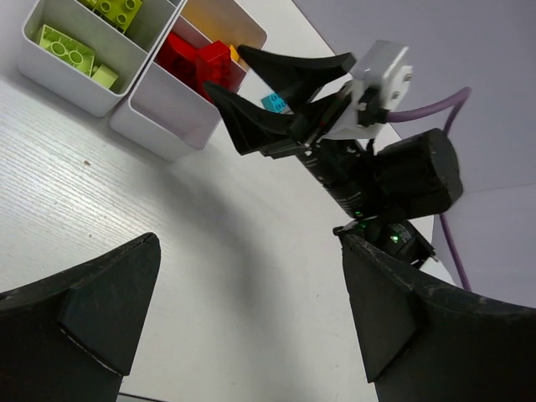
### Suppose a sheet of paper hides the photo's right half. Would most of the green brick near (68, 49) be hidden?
No.

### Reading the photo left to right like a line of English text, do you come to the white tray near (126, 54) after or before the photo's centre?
Before.

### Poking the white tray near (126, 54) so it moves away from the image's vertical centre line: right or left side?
Right.

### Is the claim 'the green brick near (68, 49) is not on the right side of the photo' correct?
Yes.

